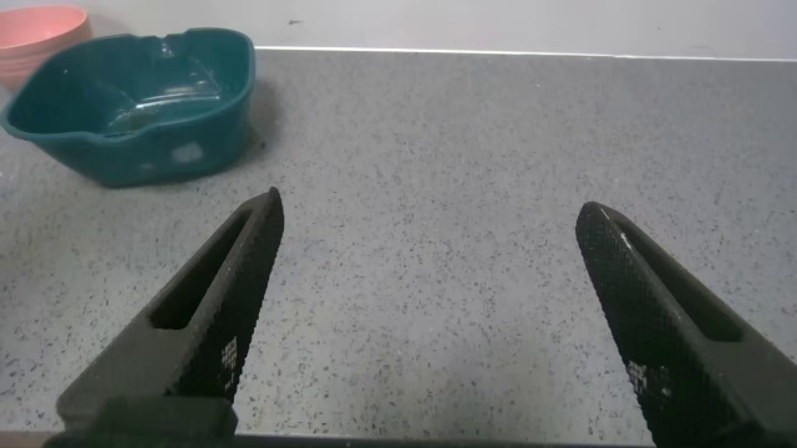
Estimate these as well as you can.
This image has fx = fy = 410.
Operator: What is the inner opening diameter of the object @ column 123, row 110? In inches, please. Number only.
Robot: 8.2
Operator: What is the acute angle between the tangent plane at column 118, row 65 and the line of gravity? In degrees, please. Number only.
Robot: 18
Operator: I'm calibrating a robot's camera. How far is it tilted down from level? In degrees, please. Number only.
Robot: 46
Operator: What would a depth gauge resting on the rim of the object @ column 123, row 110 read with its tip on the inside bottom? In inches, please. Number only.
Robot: 2.7
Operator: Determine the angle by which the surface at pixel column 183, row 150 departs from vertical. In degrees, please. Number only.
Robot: 17
